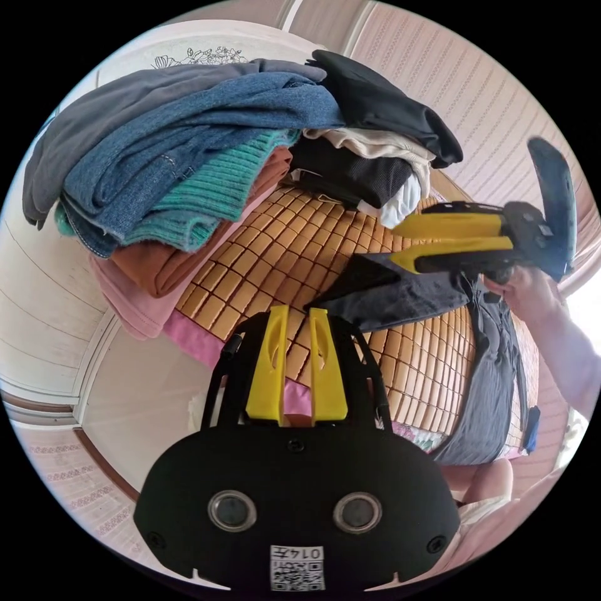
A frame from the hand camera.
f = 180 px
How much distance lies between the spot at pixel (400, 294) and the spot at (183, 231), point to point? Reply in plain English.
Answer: ~30.0 cm
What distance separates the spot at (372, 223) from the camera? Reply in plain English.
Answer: The camera is 34.4 cm from the spot at (372, 223).
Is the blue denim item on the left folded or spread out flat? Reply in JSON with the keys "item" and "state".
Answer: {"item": "blue denim item", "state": "folded"}
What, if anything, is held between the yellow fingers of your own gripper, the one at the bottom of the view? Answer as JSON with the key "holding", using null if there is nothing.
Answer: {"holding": null}
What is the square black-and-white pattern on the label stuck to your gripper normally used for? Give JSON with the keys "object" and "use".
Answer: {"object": "QR code", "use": "being scanned by a camera to read encoded information"}
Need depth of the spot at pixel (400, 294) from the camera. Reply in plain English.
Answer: That's 26.8 cm.
